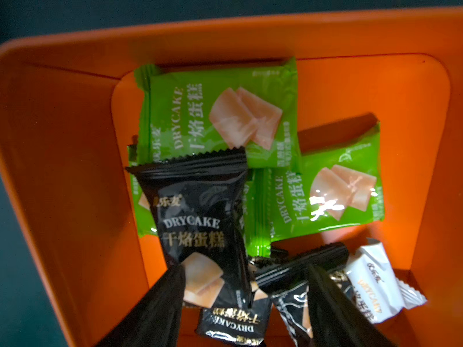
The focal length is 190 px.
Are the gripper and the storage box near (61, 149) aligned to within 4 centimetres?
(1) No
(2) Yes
1
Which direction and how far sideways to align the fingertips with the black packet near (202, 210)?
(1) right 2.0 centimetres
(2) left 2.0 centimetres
2
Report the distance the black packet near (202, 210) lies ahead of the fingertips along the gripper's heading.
1.0 centimetres
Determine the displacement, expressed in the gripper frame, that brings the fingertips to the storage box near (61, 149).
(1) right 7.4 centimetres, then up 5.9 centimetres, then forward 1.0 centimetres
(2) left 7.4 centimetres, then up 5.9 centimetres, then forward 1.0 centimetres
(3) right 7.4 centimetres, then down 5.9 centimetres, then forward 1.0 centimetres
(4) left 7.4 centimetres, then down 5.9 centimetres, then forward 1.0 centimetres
2
